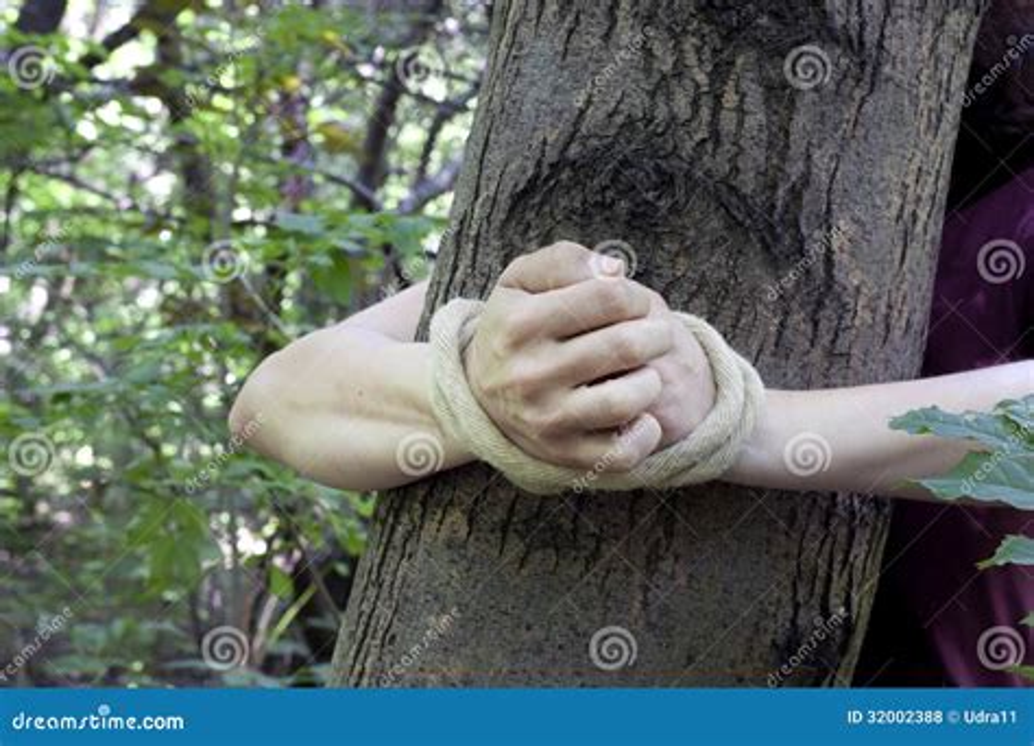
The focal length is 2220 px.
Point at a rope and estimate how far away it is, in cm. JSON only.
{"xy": [552, 478], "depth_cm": 132.8}
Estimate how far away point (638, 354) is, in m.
1.291
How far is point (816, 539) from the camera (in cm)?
140.7
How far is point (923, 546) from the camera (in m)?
1.579
